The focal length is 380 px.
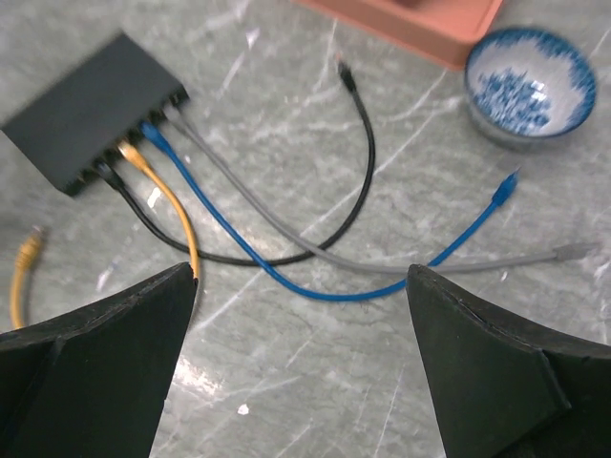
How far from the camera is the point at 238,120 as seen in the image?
396 mm

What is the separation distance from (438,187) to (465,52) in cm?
14.6

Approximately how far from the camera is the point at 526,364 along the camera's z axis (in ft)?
0.22

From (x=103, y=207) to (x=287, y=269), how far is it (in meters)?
0.20

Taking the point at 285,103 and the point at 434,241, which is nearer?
the point at 434,241

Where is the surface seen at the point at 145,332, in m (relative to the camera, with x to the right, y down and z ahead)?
(-0.048, 0.030, 0.107)

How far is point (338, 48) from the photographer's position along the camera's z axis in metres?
0.42

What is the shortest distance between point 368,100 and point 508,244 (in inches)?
7.98

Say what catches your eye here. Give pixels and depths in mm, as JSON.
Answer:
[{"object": "loose black plug", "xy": [346, 72], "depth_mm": 394}]

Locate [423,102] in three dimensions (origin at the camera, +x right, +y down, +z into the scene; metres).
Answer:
(0.118, -0.132, 0.398)

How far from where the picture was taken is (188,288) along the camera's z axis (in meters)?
0.14

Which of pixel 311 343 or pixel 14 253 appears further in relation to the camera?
pixel 14 253

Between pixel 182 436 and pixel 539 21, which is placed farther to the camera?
pixel 539 21

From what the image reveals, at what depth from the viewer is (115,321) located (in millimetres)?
91

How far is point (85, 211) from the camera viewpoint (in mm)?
371

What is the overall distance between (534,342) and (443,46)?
39.0 centimetres

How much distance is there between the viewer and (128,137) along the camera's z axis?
14.81 inches

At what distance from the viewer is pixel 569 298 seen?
0.34m
